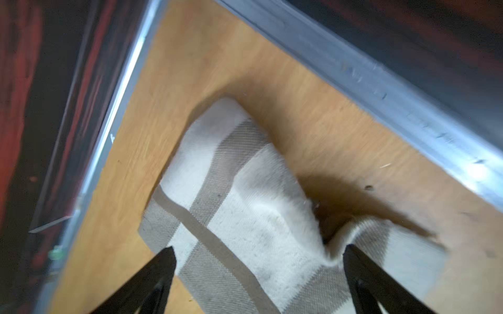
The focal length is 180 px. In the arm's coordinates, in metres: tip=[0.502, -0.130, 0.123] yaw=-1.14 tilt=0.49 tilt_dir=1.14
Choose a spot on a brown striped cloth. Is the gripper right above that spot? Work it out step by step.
Brown striped cloth: pixel (229, 209)
Going straight down, the gripper lands at: (277, 212)
Gap right in the image ≈ -0.059 m
Gap up in the image ≈ -0.016 m
Image right, in the arm's axes = (cos(yaw), sin(yaw)) = (cos(-1.14), sin(-1.14)) = (0.418, -0.909)
Image up, in the arm's axes = (-sin(yaw), cos(yaw)) = (0.909, 0.418)
Move = gap right × image right + gap up × image up = -0.059 × (0.418, -0.909) + (-0.016) × (0.909, 0.418) = (-0.039, 0.047) m
Target = tip + move = (0.502, -0.130) + (-0.039, 0.047) = (0.463, -0.083) m
Distance to move = √((-0.039)² + 0.047²) = 0.061 m
Lined up (within 0.02 m)? 0.061 ≥ 0.02, so no
